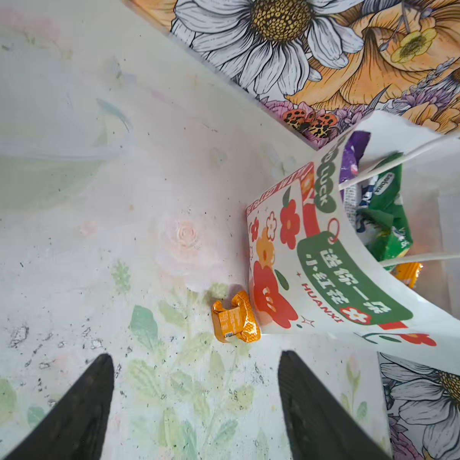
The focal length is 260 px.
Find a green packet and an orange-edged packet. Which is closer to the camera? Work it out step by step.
Green packet: pixel (382, 209), depth ≈ 23.9 cm
Orange-edged packet: pixel (234, 321), depth ≈ 36.1 cm
Comparison: 23.9 < 36.1
Answer: green packet
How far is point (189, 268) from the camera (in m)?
0.361
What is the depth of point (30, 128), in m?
0.283
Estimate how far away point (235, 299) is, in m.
0.377
